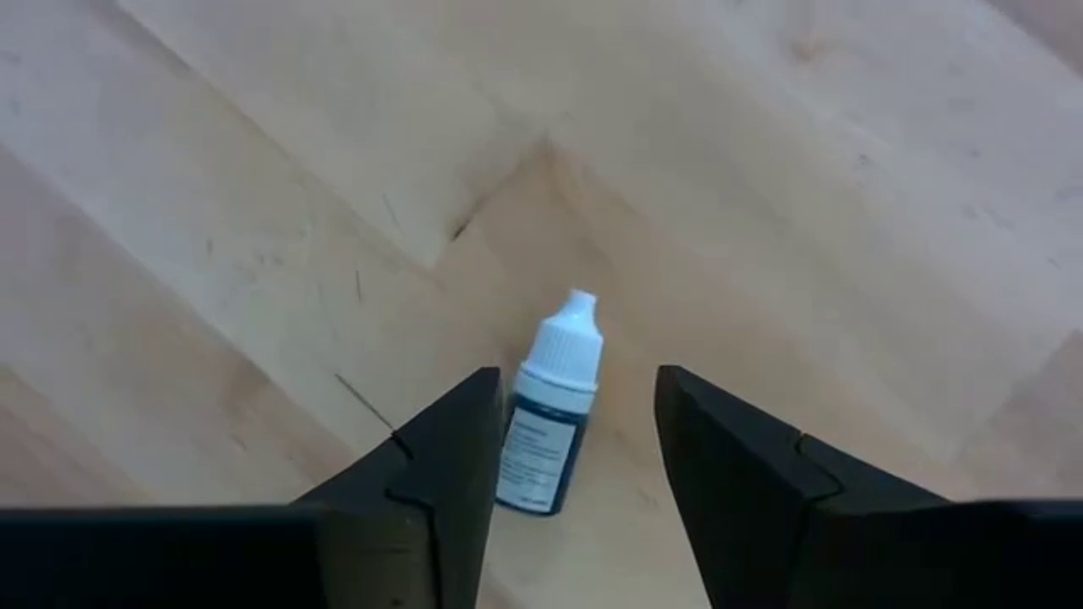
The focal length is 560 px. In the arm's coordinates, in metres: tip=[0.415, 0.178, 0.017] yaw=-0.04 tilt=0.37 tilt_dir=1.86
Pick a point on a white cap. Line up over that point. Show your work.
White cap: pixel (566, 349)
Going straight down, the gripper lands at: (593, 389)
Error right in the picture ≈ -0.005 m
Error up in the picture ≈ 0.008 m
Picture right, in the arm's axes = (cos(yaw), sin(yaw)) = (cos(-0.04), sin(-0.04)) = (0.999, -0.040)
Picture up, in the arm's axes = (-sin(yaw), cos(yaw)) = (0.040, 0.999)
Move = error right × picture right + error up × picture up = -0.005 × (0.999, -0.040) + 0.008 × (0.040, 0.999) = (-0.005, 0.008) m
New position = tip + move = (0.415, 0.178) + (-0.005, 0.008) = (0.410, 0.186) m
Length of the move = √((-0.005)² + 0.008²) = 0.009 m
Lined up to begin with (within 0.02 m)? 0.009 < 0.02, so yes
